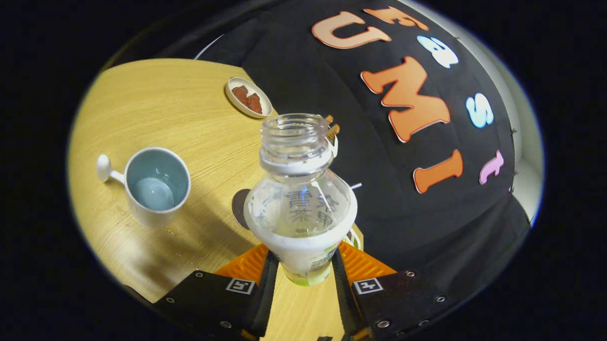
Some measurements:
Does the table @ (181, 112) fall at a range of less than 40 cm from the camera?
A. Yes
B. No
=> A
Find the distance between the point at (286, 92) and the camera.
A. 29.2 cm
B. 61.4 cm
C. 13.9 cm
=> B
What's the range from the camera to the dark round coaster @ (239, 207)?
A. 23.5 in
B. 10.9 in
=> B
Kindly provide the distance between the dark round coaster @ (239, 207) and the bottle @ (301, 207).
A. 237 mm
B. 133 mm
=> A
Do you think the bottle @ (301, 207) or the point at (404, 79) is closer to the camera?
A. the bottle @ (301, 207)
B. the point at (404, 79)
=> A
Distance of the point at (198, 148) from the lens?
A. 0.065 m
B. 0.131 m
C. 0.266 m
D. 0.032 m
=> C
